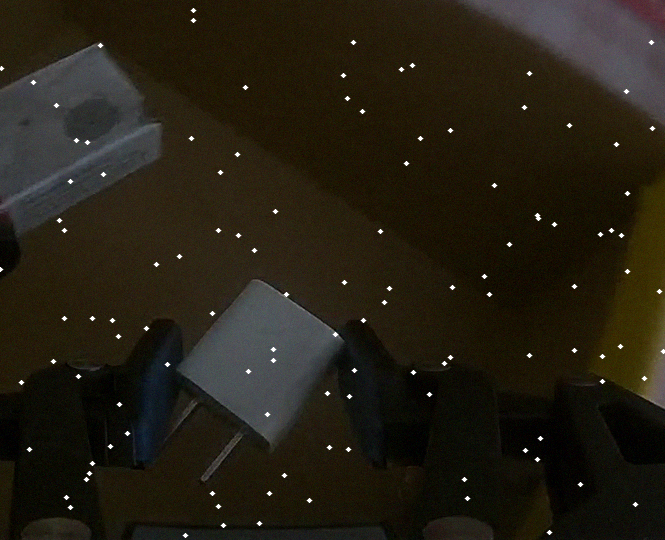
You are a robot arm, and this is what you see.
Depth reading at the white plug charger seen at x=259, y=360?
0.129 metres
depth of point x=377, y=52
0.204 metres
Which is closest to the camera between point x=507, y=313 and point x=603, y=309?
point x=603, y=309
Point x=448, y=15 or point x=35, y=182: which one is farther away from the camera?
point x=448, y=15
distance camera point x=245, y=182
0.267 metres
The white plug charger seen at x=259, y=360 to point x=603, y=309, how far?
0.098 metres
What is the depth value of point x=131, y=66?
0.275 metres
